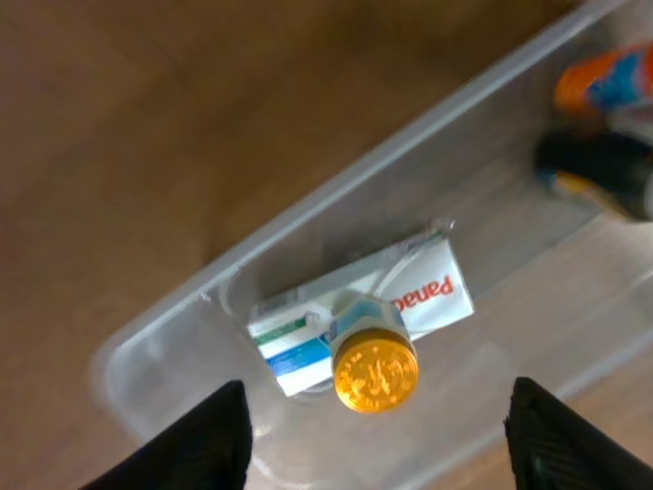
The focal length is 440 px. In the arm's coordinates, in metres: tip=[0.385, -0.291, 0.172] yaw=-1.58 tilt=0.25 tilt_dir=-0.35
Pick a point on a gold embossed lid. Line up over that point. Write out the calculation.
Gold embossed lid: pixel (374, 360)
Where the gripper would land: (357, 236)
Gap right in the image ≈ 0.005 m
Gap up in the image ≈ -0.041 m
Image right, in the arm's axes = (cos(yaw), sin(yaw)) = (cos(-1.58), sin(-1.58)) = (-0.009, -1.000)
Image up, in the arm's axes = (-sin(yaw), cos(yaw)) = (1.000, -0.009)
Move = gap right × image right + gap up × image up = 0.005 × (-0.009, -1.000) + (-0.041) × (1.000, -0.009) = (-0.041, -0.005) m
New position = tip + move = (0.385, -0.291) + (-0.041, -0.005) = (0.344, -0.296) m
Length of the move = √((-0.041)² + (-0.005)²) = 0.041 m
Already lined up (within 0.02 m)? 0.041 ≥ 0.02, so no
